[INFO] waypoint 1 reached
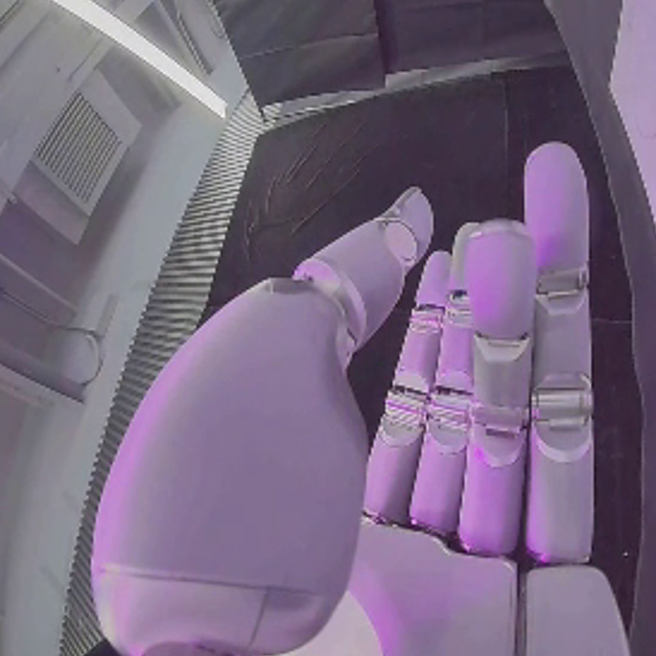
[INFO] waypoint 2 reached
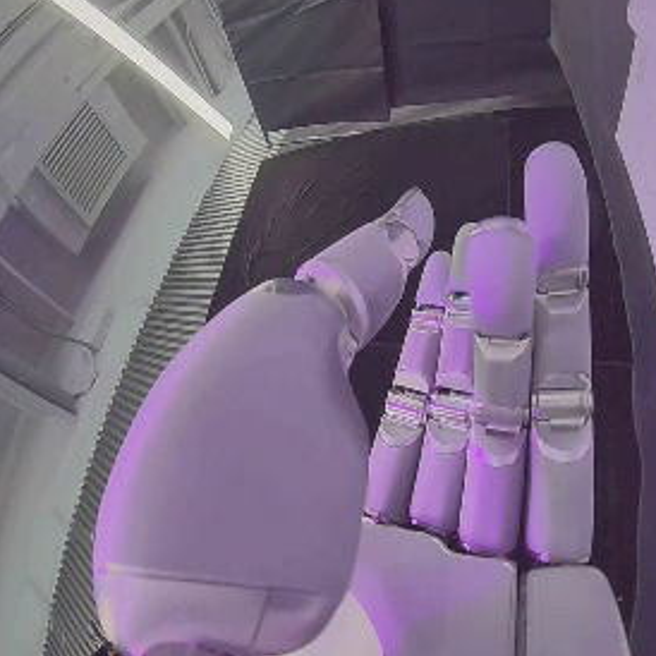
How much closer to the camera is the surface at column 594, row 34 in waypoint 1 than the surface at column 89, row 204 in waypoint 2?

1.35 metres.

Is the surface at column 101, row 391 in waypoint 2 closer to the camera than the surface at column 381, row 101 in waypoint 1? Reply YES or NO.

NO.

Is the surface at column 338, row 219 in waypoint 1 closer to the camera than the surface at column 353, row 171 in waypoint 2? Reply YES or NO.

YES.

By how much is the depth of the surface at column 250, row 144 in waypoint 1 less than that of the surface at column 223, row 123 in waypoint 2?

0.31 metres.

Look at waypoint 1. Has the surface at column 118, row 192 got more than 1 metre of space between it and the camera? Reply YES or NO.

YES.

